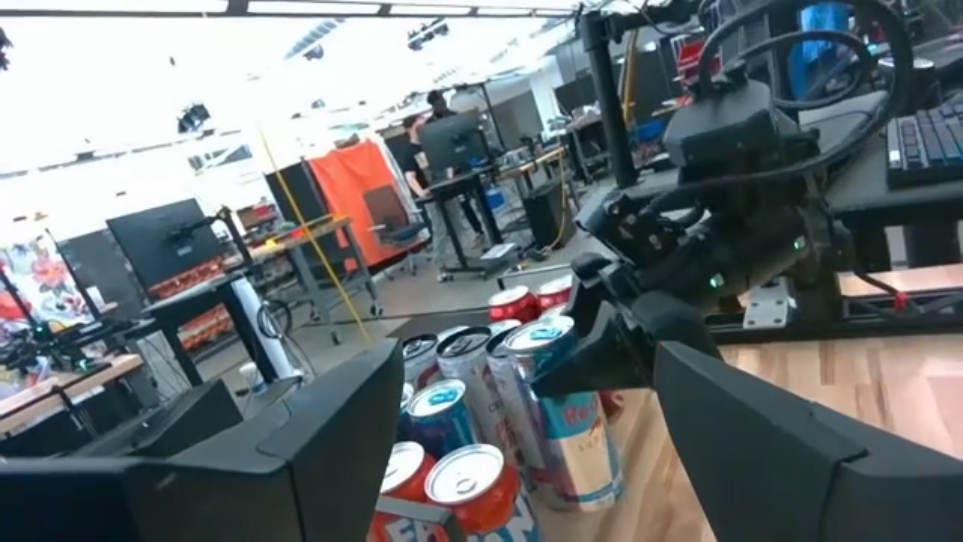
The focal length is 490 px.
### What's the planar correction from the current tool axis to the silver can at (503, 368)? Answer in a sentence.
To line the gripper up with the silver can at (503, 368) in its own frame, it should move 0.3 centimetres to the right and 14.6 centimetres down.

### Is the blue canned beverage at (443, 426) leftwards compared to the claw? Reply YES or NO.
YES

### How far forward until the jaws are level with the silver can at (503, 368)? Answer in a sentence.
In the pointing direction, the distance still to close between the jaws and the silver can at (503, 368) is 24.4 centimetres.

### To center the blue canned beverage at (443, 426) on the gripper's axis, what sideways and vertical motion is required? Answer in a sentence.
To center the blue canned beverage at (443, 426) on the tool axis, the gripper moves 4.4 centimetres to the left and 18.6 centimetres down.

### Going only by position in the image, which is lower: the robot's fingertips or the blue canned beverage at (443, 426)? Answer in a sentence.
The blue canned beverage at (443, 426) is lower in the image.

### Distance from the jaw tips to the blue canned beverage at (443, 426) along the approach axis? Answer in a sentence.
Along the gripper's pointing direction, the blue canned beverage at (443, 426) lies ahead of the fingertips by 22.1 centimetres.

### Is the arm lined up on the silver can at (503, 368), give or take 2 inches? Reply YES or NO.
NO

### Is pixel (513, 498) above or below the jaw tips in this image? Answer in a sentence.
In the image, pixel (513, 498) is below the jaw tips.

